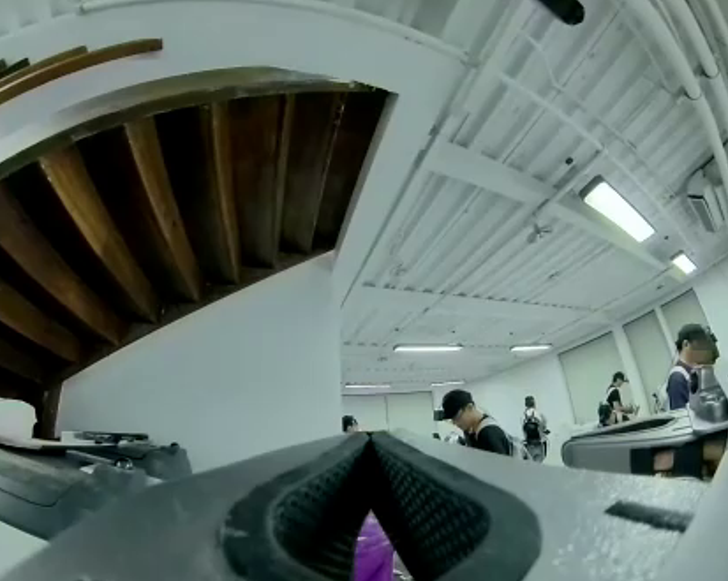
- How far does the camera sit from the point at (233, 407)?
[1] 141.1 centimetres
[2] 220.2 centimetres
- 1
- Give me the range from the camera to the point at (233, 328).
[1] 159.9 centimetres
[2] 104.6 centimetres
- 1
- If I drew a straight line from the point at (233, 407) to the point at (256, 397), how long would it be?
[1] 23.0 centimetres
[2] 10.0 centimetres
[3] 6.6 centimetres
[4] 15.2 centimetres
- 4
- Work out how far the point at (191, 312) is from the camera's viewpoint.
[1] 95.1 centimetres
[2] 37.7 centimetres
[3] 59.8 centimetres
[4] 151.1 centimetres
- 4
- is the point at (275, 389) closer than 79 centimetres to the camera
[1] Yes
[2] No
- 2
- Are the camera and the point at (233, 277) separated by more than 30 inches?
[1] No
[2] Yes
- 2
